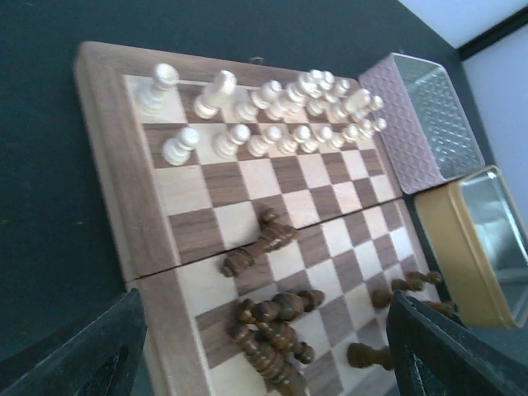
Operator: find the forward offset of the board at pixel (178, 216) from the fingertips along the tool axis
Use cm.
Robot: 9.5 cm
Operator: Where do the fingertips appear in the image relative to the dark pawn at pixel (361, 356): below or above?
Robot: above
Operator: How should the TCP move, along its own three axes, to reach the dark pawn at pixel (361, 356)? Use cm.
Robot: right by 6.8 cm / down by 13.2 cm / forward by 9.0 cm
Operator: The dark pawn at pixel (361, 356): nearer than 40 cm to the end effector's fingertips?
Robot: yes
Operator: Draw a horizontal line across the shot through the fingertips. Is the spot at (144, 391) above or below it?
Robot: below
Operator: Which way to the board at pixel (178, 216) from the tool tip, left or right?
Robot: left
